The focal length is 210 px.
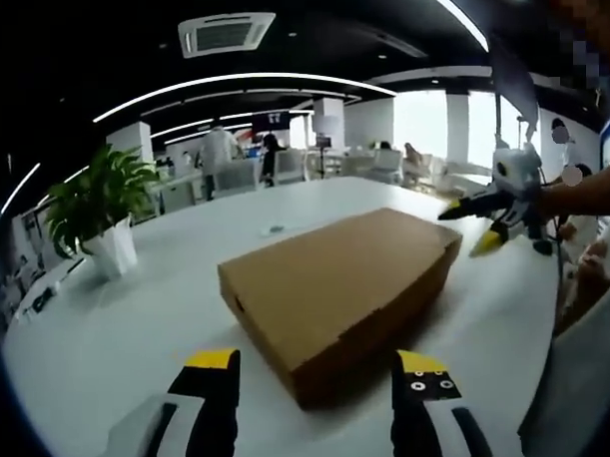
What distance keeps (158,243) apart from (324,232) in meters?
0.56

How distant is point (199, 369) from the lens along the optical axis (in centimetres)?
6.6

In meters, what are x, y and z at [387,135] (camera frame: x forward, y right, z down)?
(4.692, 2.031, -2.423)

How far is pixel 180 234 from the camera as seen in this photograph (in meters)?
0.59

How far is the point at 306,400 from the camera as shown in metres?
0.14

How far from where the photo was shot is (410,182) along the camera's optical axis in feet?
12.23

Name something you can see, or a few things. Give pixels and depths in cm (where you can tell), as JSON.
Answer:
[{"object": "white round table", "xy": [116, 322]}, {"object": "potted green plant", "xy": [102, 218]}, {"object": "closed brown cardboard shoe box", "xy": [330, 287], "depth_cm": 17.3}]

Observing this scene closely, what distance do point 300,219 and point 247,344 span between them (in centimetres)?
42.0

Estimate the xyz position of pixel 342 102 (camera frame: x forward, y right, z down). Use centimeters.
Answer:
(514.7, 99.7, -361.3)

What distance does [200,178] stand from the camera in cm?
280.1

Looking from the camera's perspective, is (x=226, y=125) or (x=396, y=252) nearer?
(x=396, y=252)

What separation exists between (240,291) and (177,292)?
0.24 meters

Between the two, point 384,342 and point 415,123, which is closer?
point 384,342

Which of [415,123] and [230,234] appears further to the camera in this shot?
[415,123]

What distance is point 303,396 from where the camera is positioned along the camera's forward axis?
0.13 meters

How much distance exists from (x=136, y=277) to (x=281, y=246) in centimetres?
40.5

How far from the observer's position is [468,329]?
192mm

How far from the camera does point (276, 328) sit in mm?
134
